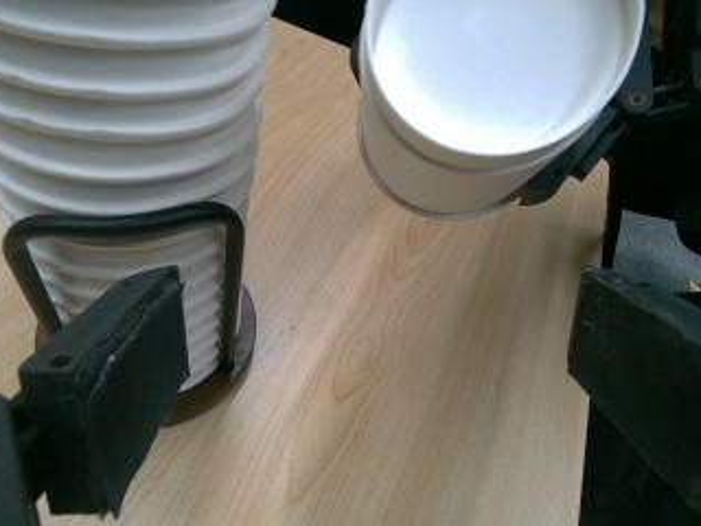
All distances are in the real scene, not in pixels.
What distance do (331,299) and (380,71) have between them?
7.20 inches

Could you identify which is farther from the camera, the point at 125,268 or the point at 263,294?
the point at 263,294

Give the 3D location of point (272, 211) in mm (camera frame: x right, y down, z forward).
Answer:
(-55, -36, 333)

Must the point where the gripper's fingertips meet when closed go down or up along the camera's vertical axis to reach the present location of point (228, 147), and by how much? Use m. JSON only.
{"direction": "up", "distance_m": 0.042}

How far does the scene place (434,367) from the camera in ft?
0.907

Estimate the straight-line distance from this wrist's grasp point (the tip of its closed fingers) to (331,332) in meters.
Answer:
0.166

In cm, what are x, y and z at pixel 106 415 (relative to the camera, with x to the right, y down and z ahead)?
(-3.5, 2.2, 6.7)

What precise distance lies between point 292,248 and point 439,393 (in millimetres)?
129

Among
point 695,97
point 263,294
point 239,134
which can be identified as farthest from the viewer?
point 263,294

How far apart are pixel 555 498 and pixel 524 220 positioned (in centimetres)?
21.8

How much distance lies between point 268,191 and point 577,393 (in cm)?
24.0

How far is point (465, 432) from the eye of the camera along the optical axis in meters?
0.253

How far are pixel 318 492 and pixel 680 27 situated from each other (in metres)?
0.232

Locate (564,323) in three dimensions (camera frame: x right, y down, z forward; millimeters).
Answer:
(141, 40, 323)

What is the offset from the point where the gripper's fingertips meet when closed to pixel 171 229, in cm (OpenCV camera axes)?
(-5.7, -1.8, 2.4)

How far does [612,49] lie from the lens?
0.405ft

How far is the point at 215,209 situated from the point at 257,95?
0.038 metres

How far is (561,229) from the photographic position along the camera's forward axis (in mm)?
394

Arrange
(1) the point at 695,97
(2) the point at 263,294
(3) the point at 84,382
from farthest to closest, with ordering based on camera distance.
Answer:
(2) the point at 263,294 → (1) the point at 695,97 → (3) the point at 84,382

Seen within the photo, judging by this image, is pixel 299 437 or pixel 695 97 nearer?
pixel 695 97

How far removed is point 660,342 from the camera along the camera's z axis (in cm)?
7.6

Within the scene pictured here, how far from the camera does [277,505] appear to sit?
0.208 metres

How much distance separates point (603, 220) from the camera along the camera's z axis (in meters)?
0.417

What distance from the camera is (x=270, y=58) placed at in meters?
0.484

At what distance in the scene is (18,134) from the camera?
11.7 centimetres

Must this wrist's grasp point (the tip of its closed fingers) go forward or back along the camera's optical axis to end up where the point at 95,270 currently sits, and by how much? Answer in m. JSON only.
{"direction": "forward", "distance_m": 0.034}

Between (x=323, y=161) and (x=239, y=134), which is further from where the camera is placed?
(x=323, y=161)
